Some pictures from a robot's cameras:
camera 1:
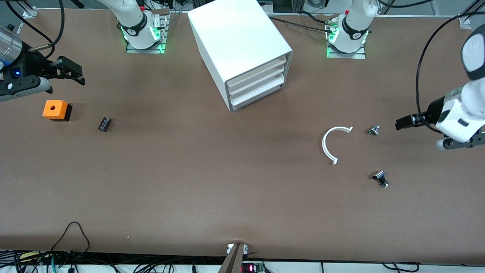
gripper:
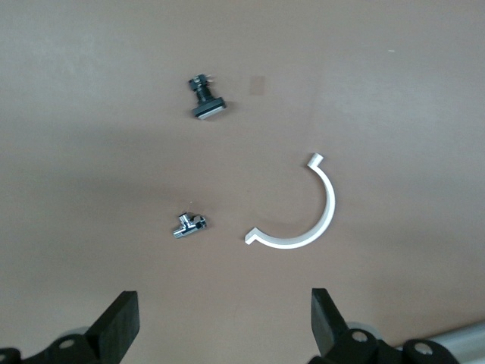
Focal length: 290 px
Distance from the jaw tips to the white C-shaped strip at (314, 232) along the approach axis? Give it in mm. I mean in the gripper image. About 345 millimeters
